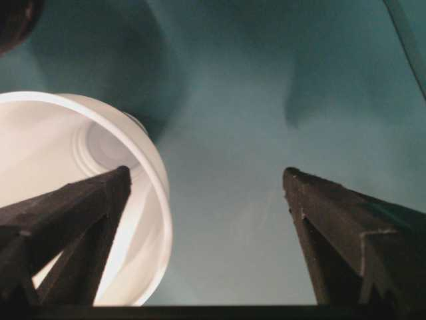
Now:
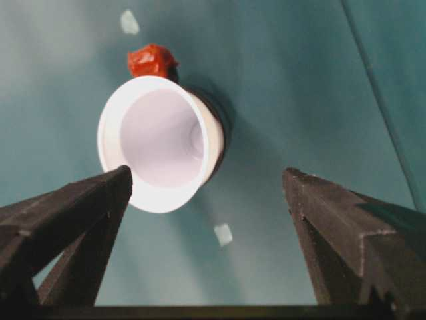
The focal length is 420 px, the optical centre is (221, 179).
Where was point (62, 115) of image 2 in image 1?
out of view
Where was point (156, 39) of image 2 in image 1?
out of view
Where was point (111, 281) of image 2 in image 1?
out of view
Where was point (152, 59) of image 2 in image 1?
out of view
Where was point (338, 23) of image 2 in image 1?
out of view
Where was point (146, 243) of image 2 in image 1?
out of view
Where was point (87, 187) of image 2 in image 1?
on the gripper
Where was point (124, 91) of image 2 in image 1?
out of view
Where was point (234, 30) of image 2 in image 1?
out of view
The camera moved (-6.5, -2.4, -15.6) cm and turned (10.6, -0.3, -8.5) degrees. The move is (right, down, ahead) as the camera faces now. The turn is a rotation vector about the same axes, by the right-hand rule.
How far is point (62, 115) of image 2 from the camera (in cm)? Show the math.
In image 1: out of view, so can't triangulate
Depth ~ 34.6 cm
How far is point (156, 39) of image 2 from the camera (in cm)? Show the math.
In image 1: out of view, so can't triangulate
Depth ~ 32.5 cm
